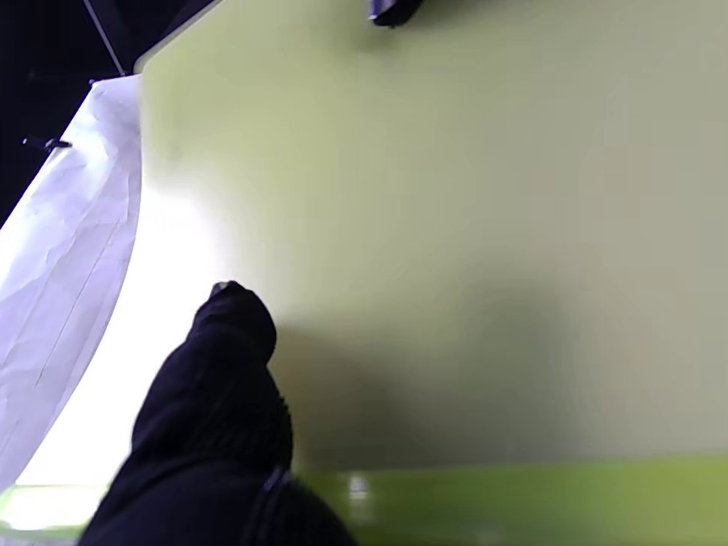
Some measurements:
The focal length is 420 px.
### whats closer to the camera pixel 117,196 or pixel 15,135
Pixel 117,196

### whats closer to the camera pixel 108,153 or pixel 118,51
Pixel 108,153

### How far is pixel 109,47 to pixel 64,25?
34 cm

